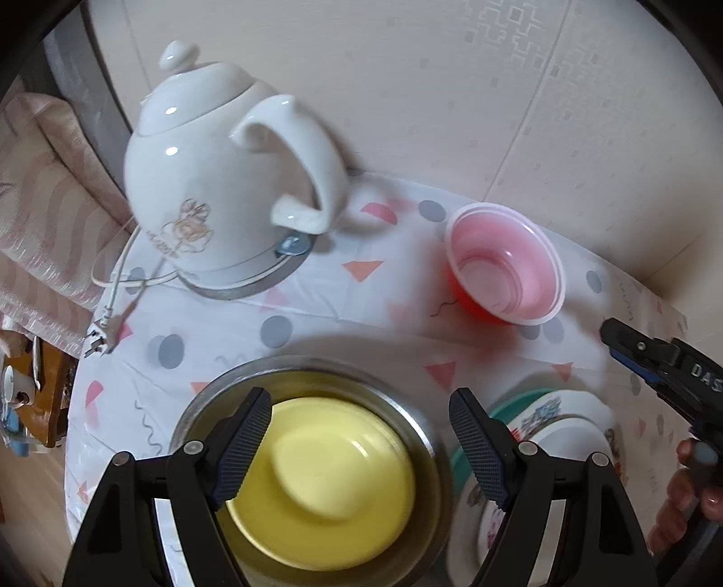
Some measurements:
How far away from the viewer does the spot at pixel column 183, row 217 sit? Measure in cm. Just the number.
13.1

closer to camera: the spot at pixel column 498, row 393 or the spot at pixel column 363, row 440?
spot at pixel column 363, row 440

For the spot at pixel column 556, row 377 and the spot at pixel column 395, row 457, whose distance to the camera is larger?
spot at pixel column 556, row 377

How far off is the spot at pixel column 372, row 544 from whoever took this picture? Measure in cm. Just the number.
12.7

Please report the distance between the lens and the spot at pixel column 439, row 483. Measure in cm. Just the number.
12.9

